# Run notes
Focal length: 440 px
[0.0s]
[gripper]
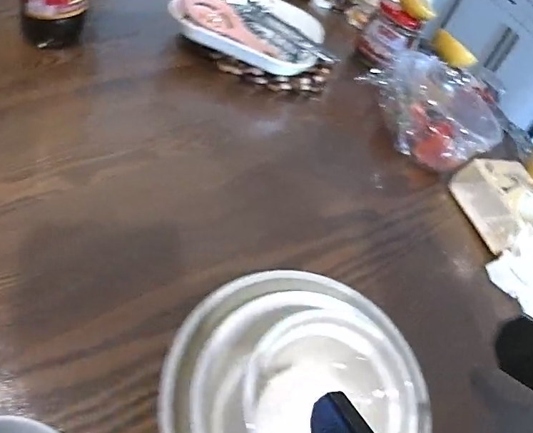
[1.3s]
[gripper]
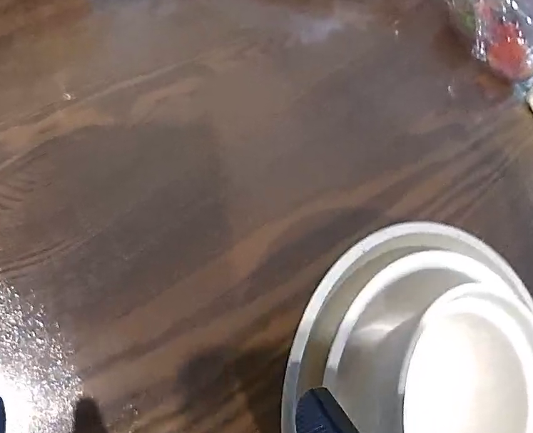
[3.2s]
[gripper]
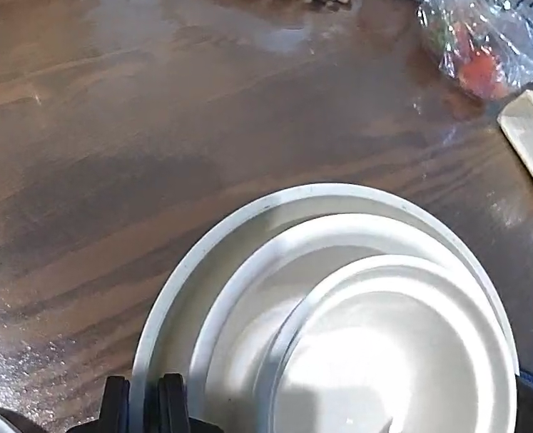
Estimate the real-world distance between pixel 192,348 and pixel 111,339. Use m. approx. 0.06 meters
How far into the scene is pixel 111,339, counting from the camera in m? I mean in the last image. approx. 0.16 meters
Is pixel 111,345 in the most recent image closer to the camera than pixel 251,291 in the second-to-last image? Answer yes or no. yes
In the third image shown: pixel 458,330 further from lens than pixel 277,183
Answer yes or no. no
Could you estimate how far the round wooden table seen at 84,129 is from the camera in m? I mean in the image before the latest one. approx. 0.21 meters
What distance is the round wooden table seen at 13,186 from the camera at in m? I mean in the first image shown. approx. 0.25 meters
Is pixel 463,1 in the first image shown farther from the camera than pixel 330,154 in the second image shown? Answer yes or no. yes
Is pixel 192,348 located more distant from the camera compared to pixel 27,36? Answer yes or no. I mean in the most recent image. no
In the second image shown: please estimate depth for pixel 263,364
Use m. approx. 0.18 meters
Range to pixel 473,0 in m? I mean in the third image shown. approx. 0.35 meters
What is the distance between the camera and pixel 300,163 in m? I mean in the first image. approx. 0.37 meters
